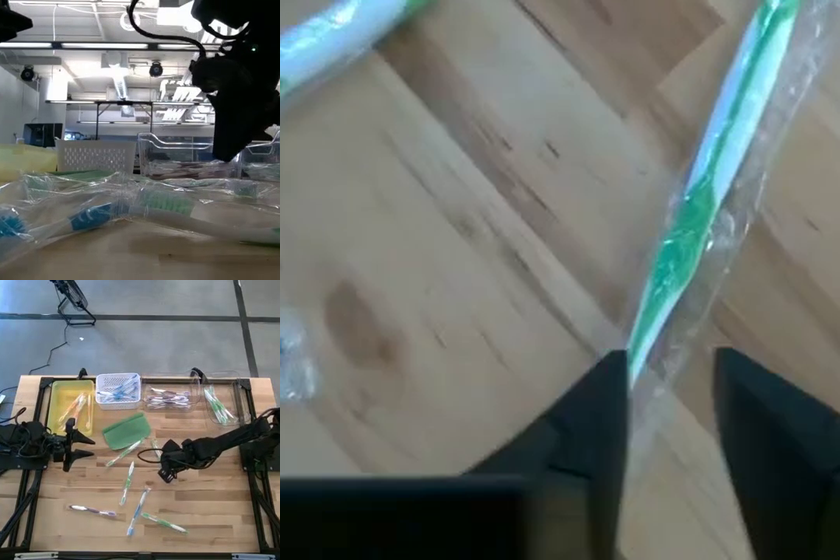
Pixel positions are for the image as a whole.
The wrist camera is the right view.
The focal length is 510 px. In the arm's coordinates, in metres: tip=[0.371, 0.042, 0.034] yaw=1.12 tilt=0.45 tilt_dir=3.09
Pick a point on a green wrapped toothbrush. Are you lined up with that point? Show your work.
Green wrapped toothbrush: pixel (706, 202)
Where the gripper would land: (691, 348)
Offset right in the picture ~ 0.005 m
Offset up in the picture ~ 0.042 m
Picture right, in the arm's axes = (cos(yaw), sin(yaw)) = (cos(1.12), sin(1.12)) = (0.436, 0.900)
Picture up, in the arm's axes = (-sin(yaw), cos(yaw)) = (-0.900, 0.436)
Move = offset right * picture right + offset up * picture up = 0.005 * (0.436, 0.900) + 0.042 * (-0.900, 0.436) = (-0.036, 0.023) m
Target = tip + move = (0.371, 0.042) + (-0.036, 0.023) = (0.335, 0.065) m
Distance to move = sqrt((-0.036)**2 + 0.023**2) = 0.043 m
Lined up (within 0.02 m)? 0.043 >= 0.02, so no
